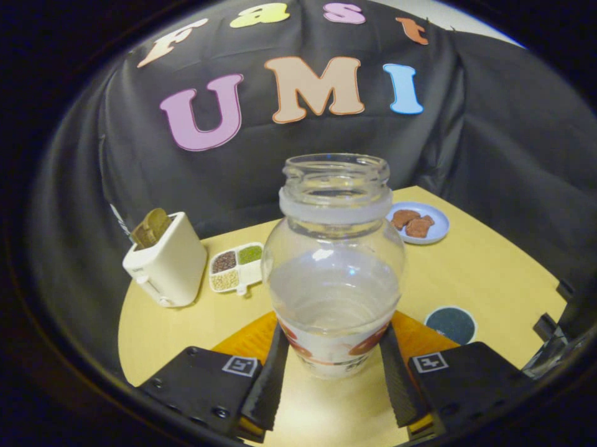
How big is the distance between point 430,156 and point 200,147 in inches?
37.20

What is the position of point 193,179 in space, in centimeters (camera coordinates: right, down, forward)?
(-37.9, -17.9, 63.8)

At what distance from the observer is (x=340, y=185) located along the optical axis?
2.62 inches

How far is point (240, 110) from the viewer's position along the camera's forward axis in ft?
1.81

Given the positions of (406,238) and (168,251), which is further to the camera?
(406,238)

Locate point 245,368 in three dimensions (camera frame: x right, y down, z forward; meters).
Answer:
(-0.027, 0.070, 0.063)

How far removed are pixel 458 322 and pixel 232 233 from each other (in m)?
0.61

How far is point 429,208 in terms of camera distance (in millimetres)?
525

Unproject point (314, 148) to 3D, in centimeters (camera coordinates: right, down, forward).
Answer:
(4.6, -30.4, 66.9)

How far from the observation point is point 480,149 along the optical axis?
0.62 m

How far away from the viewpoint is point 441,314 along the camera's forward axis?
182 millimetres

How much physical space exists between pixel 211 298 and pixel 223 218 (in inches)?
16.55

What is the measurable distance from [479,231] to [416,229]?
0.22 meters

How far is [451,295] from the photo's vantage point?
271 millimetres

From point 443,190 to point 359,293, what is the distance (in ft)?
3.44

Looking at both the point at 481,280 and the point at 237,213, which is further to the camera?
the point at 237,213

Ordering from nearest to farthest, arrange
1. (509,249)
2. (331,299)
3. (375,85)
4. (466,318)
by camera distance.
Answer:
(331,299) → (466,318) → (509,249) → (375,85)

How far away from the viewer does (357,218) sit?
0.07m

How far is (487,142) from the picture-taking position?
0.57 meters

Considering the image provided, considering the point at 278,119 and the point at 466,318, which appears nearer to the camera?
the point at 466,318

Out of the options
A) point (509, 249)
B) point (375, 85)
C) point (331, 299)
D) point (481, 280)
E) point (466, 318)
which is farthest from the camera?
point (375, 85)

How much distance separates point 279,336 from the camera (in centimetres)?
10.1

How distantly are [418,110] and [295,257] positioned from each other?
92.9 centimetres
